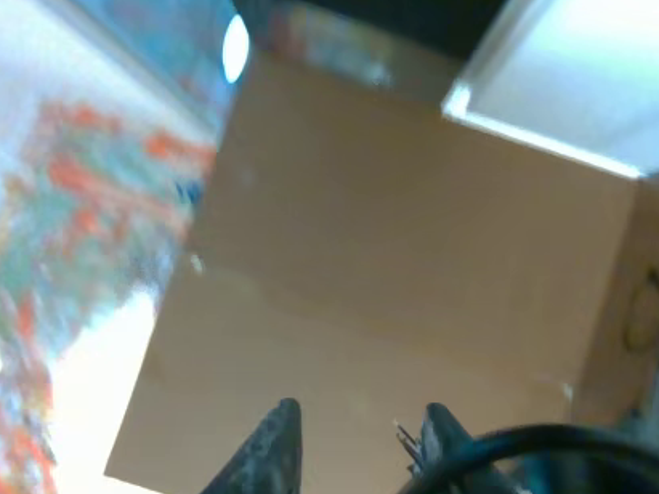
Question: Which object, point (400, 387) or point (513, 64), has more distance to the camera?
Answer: point (400, 387)

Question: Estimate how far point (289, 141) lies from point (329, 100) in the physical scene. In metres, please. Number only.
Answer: 0.108

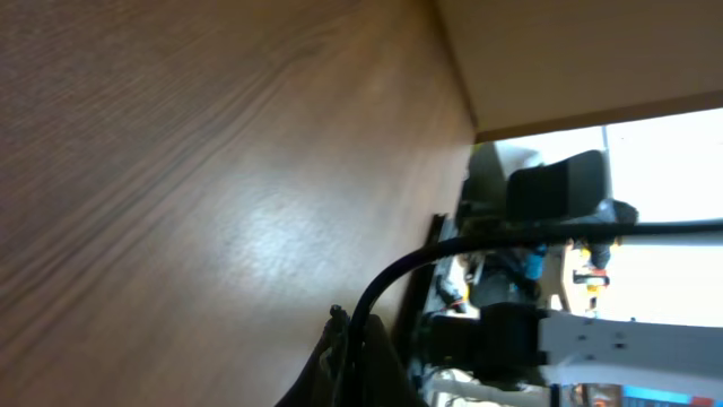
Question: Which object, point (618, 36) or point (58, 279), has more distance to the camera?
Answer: point (618, 36)

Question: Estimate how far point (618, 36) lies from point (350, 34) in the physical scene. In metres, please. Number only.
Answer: 0.505

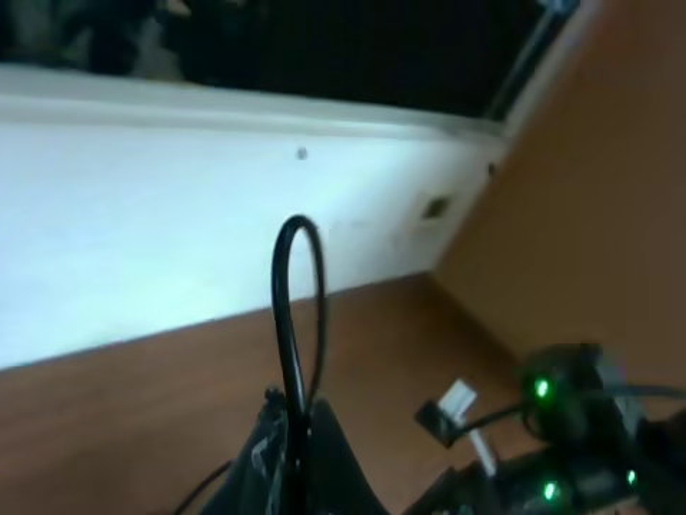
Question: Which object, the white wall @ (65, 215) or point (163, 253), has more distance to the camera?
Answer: point (163, 253)

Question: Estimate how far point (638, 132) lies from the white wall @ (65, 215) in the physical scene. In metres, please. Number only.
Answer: 0.941

